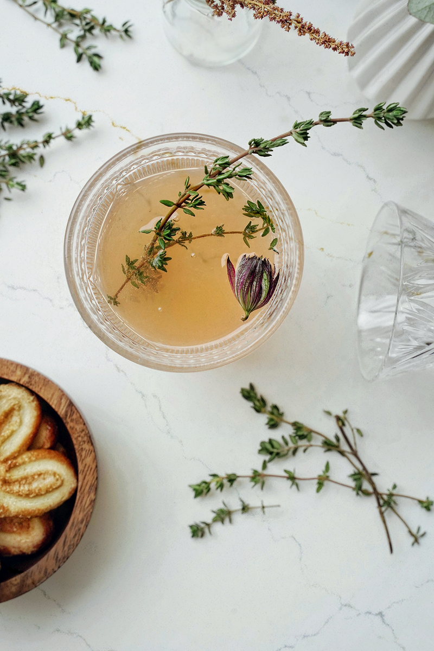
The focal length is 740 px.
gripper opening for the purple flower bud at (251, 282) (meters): 0.019
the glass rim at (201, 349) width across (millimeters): 98
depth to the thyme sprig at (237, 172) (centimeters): 26.7
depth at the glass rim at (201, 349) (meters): 0.316
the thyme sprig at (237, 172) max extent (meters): 0.126
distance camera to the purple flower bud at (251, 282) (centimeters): 29.3
